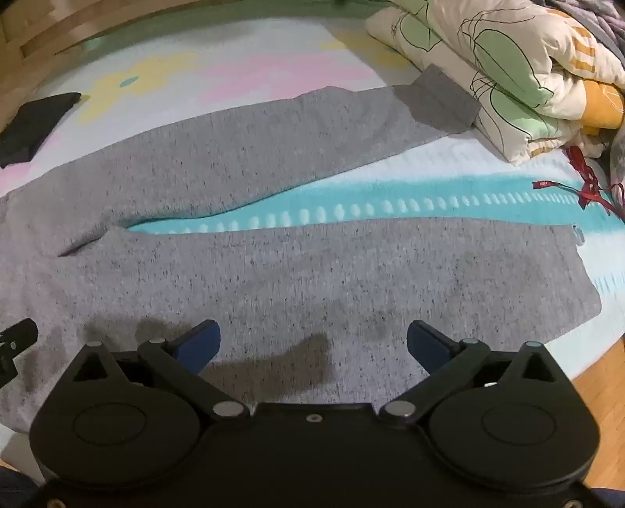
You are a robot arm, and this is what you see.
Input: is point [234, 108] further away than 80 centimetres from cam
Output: no
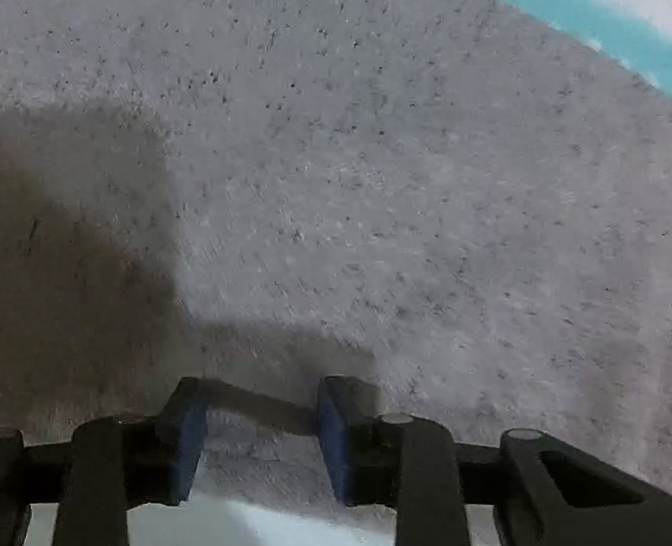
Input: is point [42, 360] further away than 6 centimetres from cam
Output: yes
